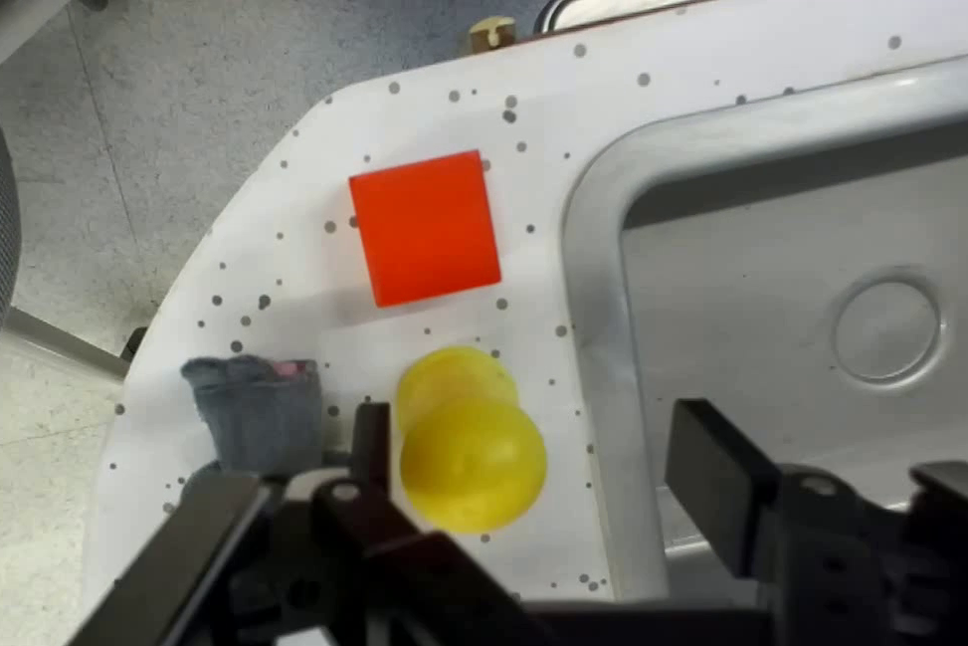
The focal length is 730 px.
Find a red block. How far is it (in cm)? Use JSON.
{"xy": [427, 228], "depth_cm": 15.8}
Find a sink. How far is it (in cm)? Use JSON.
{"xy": [600, 328], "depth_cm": 18.9}
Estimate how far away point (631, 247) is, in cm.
25.1
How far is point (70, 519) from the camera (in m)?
0.807
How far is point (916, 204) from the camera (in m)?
0.252
